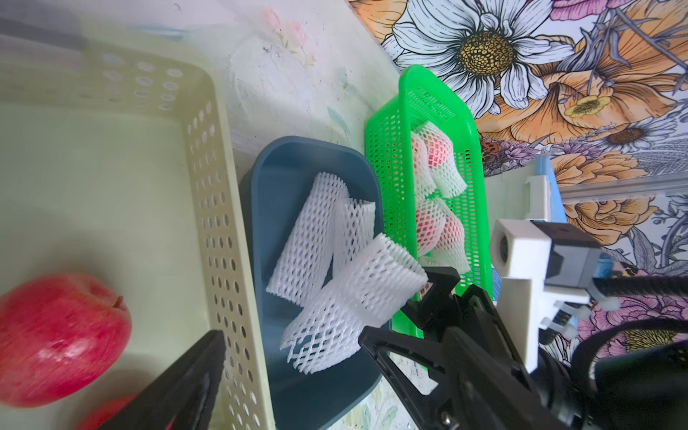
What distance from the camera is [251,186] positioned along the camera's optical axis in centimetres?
18.6

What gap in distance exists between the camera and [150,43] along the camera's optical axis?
0.14 meters

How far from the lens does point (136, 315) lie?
0.18 m

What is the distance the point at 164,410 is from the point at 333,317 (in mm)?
163

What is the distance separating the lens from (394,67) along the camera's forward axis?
476 mm

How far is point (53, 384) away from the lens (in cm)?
12.0

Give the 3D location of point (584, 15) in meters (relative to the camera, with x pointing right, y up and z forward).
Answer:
(0.384, 0.278, 0.371)

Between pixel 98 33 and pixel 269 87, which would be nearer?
pixel 98 33

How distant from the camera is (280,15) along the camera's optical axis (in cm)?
30.0

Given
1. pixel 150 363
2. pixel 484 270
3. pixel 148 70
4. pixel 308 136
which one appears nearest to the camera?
pixel 148 70

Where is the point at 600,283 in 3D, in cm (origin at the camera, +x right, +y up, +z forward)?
(16.5, -4.5, 15.0)

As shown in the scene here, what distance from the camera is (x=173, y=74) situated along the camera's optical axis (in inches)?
6.04

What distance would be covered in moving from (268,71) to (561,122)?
64.5 centimetres

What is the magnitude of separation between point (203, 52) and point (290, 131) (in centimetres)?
10.9

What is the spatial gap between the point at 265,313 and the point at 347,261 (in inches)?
3.85

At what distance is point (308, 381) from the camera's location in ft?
0.86

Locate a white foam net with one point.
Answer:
(353, 298)

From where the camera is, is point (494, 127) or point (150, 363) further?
point (494, 127)
